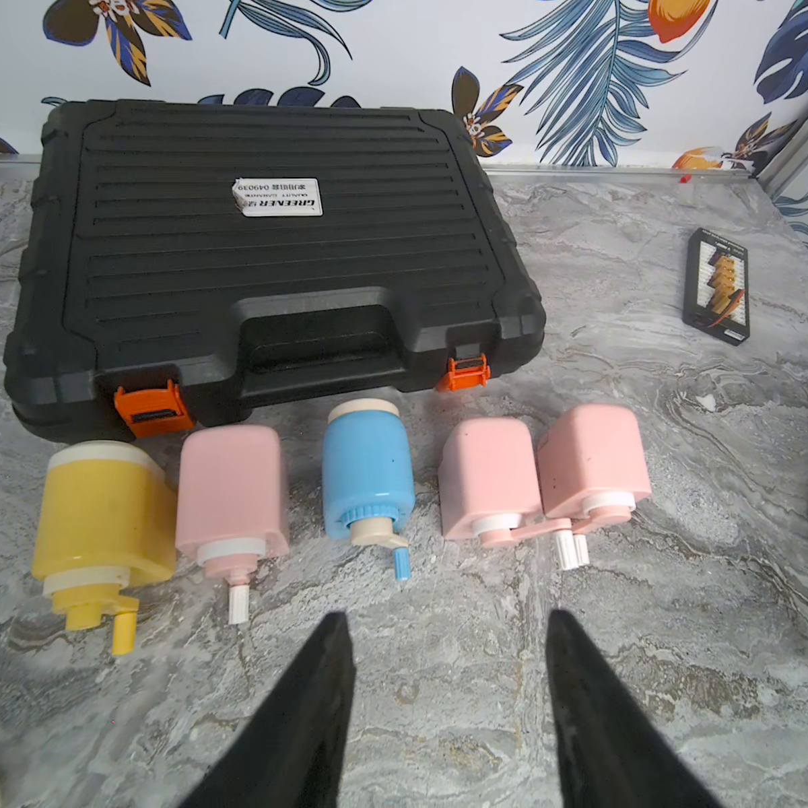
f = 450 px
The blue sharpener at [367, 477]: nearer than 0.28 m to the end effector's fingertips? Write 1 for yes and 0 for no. 1
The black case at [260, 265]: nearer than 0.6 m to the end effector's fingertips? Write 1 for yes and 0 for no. 1
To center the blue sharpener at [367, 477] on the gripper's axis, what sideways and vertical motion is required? left by 0.049 m and down by 0.079 m
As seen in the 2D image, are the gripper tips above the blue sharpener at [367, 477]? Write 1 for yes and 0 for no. 0
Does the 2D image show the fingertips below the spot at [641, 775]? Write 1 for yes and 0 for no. 0
